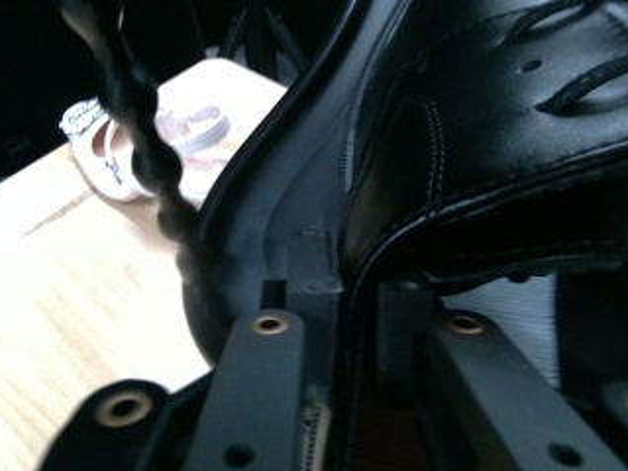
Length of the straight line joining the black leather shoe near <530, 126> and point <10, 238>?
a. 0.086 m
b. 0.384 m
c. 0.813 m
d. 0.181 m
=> b
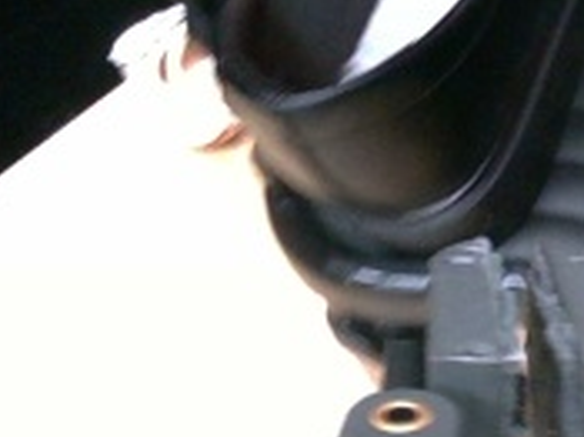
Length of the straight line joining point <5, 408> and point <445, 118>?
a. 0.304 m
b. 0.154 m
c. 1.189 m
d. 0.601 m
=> a
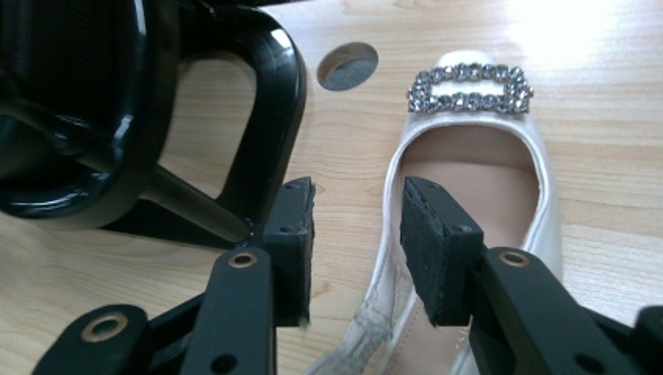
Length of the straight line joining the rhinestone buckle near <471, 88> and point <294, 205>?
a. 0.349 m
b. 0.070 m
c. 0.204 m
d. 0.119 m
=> d
